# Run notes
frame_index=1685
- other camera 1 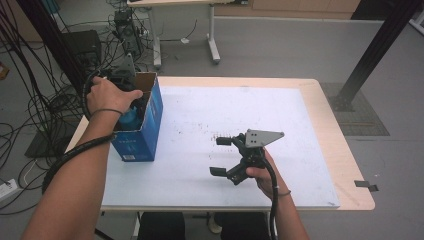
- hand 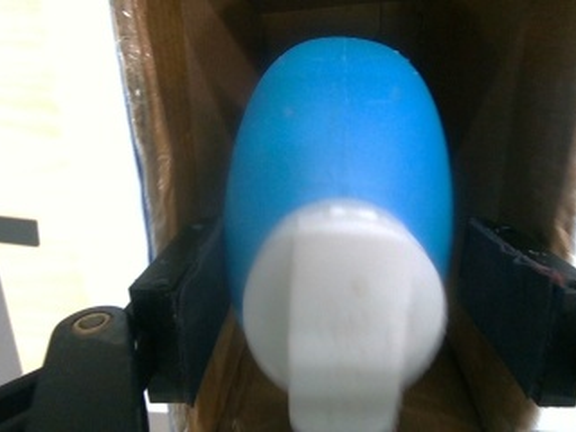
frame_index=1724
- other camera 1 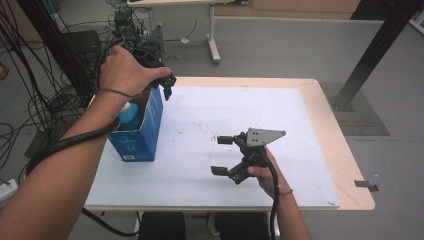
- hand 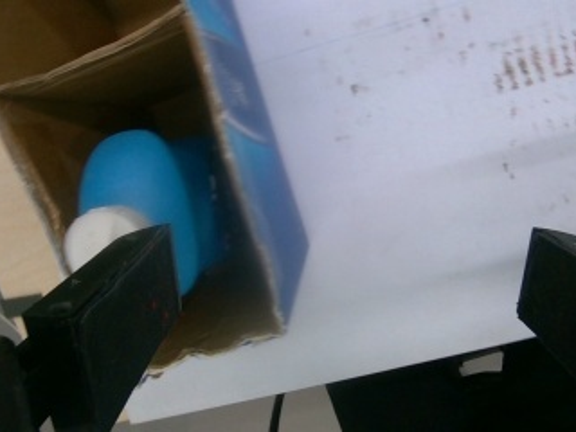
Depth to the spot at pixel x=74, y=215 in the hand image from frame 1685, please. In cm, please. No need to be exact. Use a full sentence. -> The depth of the spot at pixel x=74, y=215 in the hand image from frame 1685 is 30cm.
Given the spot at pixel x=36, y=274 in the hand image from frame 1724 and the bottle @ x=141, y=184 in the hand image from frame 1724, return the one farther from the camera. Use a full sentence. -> Of the spot at pixel x=36, y=274 in the hand image from frame 1724 and the bottle @ x=141, y=184 in the hand image from frame 1724, the one farther from the camera is the spot at pixel x=36, y=274 in the hand image from frame 1724.
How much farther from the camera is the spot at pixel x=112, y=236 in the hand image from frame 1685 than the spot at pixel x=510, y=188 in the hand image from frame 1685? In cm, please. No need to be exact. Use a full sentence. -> How much farther the spot at pixel x=112, y=236 in the hand image from frame 1685 is than the spot at pixel x=510, y=188 in the hand image from frame 1685 from the camera: 21cm.
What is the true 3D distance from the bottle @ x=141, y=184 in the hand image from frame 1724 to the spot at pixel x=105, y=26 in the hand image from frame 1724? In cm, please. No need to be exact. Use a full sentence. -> Between the bottle @ x=141, y=184 in the hand image from frame 1724 and the spot at pixel x=105, y=26 in the hand image from frame 1724, the distance is 21cm.
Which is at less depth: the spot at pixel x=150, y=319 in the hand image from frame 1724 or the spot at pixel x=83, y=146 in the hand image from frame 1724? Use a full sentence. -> The spot at pixel x=150, y=319 in the hand image from frame 1724 and the spot at pixel x=83, y=146 in the hand image from frame 1724 differ in depth, and the closer of them is the spot at pixel x=150, y=319 in the hand image from frame 1724.
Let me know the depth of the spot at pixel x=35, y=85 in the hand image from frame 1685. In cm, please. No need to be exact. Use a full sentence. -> From where the picture was taken, the spot at pixel x=35, y=85 in the hand image from frame 1685 is about 28cm away.
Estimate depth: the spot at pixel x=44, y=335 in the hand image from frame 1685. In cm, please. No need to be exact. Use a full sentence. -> From where the picture was taken, the spot at pixel x=44, y=335 in the hand image from frame 1685 is about 34cm away.
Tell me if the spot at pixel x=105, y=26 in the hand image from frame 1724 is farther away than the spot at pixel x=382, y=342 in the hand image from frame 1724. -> no
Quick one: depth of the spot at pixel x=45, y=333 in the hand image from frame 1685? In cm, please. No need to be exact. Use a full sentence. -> From where the picture was taken, the spot at pixel x=45, y=333 in the hand image from frame 1685 is about 34cm away.
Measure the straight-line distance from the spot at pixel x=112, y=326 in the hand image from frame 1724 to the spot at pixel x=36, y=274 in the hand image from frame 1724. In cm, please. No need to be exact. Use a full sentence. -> The spot at pixel x=112, y=326 in the hand image from frame 1724 and the spot at pixel x=36, y=274 in the hand image from frame 1724 are 40cm apart.
